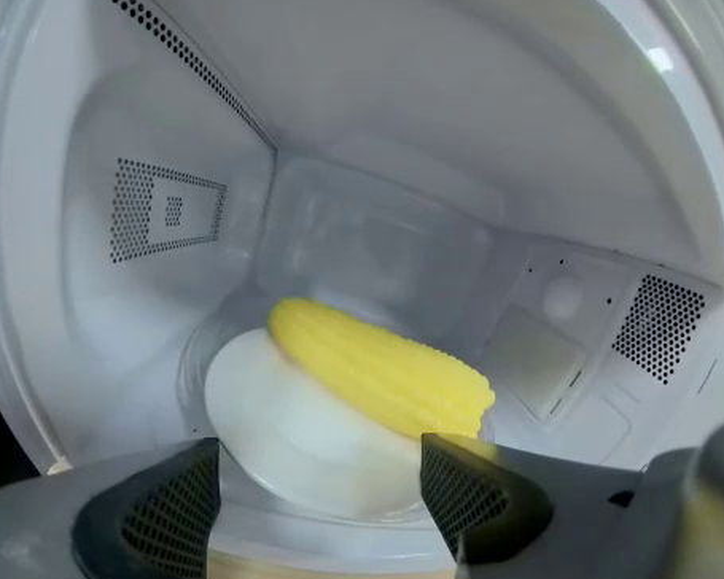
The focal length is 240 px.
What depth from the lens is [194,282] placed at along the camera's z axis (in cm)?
17.2

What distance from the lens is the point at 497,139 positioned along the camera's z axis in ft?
0.44

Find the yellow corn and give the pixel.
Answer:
(381,371)

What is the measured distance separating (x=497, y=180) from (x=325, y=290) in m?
0.21

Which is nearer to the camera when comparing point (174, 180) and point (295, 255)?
point (174, 180)

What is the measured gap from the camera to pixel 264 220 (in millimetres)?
256

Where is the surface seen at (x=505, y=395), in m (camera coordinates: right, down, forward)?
(0.130, 0.089, 0.190)

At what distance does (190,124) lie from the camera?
106 mm

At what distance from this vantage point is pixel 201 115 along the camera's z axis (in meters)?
0.11

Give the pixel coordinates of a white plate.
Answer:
(287,449)

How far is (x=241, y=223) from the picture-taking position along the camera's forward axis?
0.746ft

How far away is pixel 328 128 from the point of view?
0.574 ft

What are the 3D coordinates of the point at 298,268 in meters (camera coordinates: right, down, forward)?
(-0.075, -0.027, 0.281)

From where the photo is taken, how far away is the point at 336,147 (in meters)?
0.20

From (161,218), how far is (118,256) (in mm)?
40

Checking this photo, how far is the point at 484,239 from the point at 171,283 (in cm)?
32.4

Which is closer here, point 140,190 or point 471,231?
point 140,190

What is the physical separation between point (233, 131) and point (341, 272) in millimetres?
186

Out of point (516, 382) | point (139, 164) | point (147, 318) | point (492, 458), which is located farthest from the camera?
point (516, 382)
